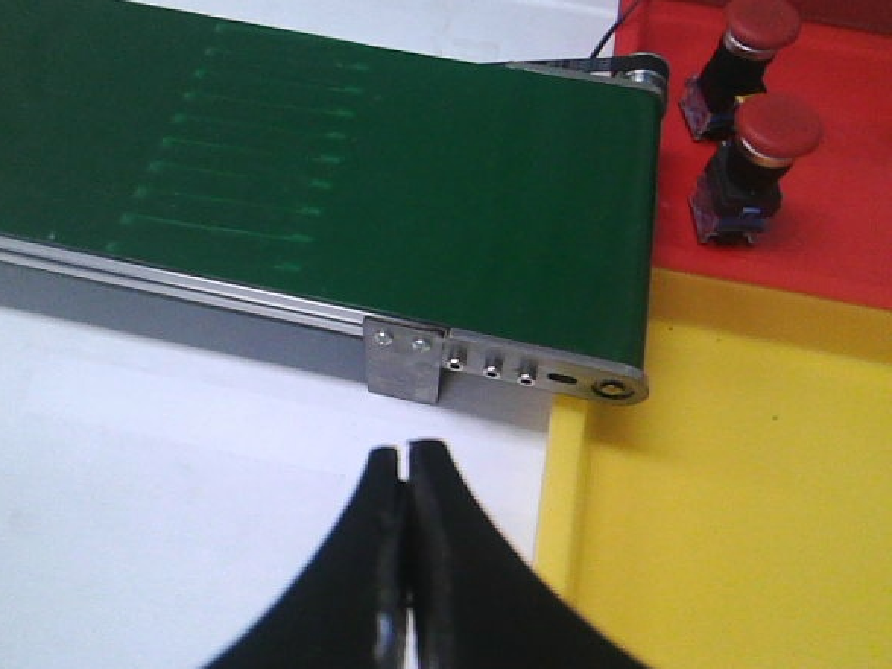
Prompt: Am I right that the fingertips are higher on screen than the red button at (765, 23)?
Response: Nope.

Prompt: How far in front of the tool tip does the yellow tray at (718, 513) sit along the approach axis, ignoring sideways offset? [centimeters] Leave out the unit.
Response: 17.7

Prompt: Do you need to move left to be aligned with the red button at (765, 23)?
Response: Nope.

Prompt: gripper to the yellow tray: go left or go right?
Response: right

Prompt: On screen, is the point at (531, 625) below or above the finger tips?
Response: Below.

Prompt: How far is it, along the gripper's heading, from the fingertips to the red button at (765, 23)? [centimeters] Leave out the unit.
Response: 30.8

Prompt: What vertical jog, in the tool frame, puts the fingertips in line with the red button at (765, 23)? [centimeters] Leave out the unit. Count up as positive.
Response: 6.7

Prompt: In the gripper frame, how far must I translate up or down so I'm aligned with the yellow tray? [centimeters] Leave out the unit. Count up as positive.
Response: -13.1

